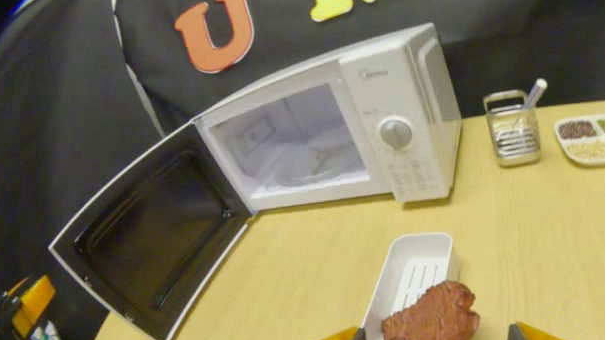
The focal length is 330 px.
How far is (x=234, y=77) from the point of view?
0.983m

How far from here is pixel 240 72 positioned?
96.4cm

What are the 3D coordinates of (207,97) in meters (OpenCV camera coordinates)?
(-0.350, -0.284, 1.073)

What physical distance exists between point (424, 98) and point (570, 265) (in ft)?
0.899

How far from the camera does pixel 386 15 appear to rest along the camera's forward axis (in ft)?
2.292

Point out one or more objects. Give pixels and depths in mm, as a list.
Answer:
- white rectangular dish (410,278): 303 mm
- white microwave (394,105): 355 mm
- metal utensil holder (512,128): 435 mm

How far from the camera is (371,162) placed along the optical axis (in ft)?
1.496

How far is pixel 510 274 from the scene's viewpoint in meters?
0.248

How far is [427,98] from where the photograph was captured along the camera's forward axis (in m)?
0.367

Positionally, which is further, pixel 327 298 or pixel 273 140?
pixel 273 140

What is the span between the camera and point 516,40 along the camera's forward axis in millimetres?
567

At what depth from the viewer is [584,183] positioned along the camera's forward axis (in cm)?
29.3

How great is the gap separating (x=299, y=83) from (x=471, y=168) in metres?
0.302

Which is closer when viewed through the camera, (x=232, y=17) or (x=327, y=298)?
(x=327, y=298)

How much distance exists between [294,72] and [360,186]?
0.224 meters

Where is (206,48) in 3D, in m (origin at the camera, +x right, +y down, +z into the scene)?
(-0.357, -0.451, 0.978)

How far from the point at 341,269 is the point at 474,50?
0.634m

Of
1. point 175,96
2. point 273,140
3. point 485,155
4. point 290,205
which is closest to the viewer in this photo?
point 485,155
